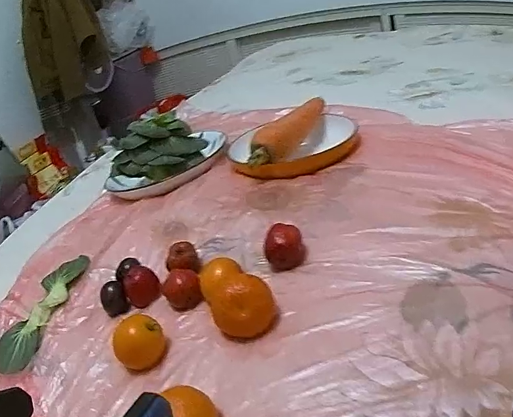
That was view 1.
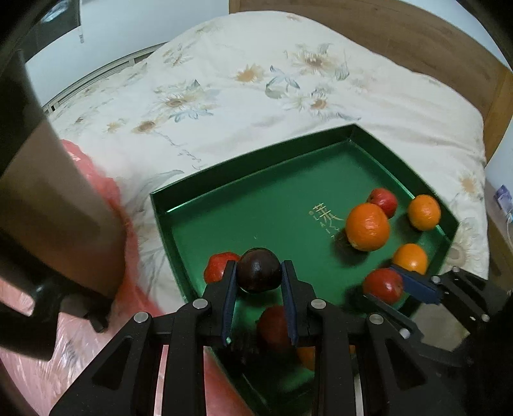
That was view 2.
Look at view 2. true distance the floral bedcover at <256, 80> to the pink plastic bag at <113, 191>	38.7 cm.
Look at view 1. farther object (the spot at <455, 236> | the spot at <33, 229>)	The spot at <33, 229>.
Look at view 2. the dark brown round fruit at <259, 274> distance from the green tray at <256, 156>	14.4 cm.
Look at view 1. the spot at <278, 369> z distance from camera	23.3 cm.
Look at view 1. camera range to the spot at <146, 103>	221.8 cm.
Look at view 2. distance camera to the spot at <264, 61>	40.0 cm.
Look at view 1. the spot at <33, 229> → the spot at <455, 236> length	62.1 cm.
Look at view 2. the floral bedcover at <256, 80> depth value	38.5 cm.
